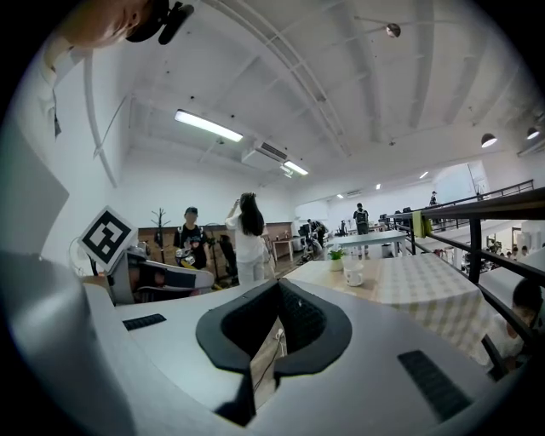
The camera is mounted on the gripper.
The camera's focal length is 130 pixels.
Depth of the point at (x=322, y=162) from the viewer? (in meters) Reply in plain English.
About 4.44 metres.

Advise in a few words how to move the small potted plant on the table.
Grip the pot gently, keep it upright.

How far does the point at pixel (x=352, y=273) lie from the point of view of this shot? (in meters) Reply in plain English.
Roughly 0.52 metres.

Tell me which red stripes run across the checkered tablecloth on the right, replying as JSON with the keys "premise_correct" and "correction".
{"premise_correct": false, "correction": "The tablecloth has a pale beige or grey and white check, not red stripes."}

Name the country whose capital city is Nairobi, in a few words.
Kenya, in East Africa.

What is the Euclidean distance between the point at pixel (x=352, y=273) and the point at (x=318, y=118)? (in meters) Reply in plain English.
Somewhere around 3.14 metres.

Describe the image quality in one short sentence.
The fisheye view is strongly distorted, with dark corners and slightly soft detail.

